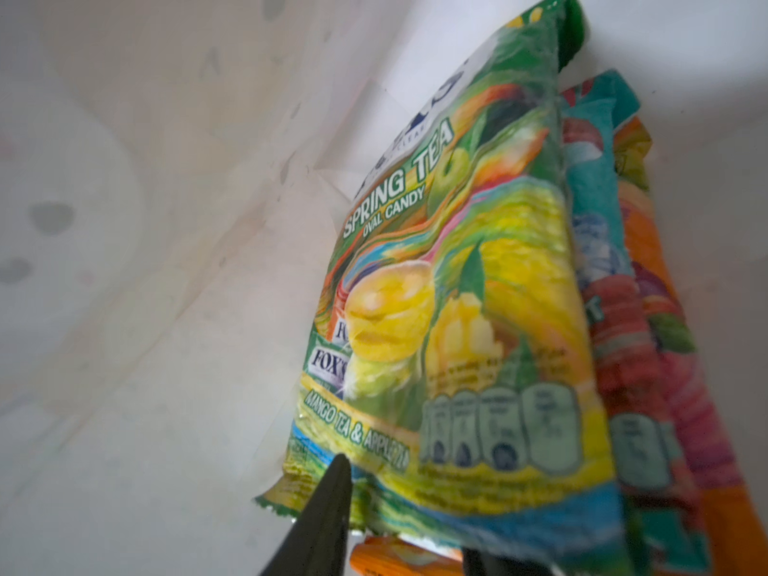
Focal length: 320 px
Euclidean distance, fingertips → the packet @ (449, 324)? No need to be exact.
Estimated at 5 cm.
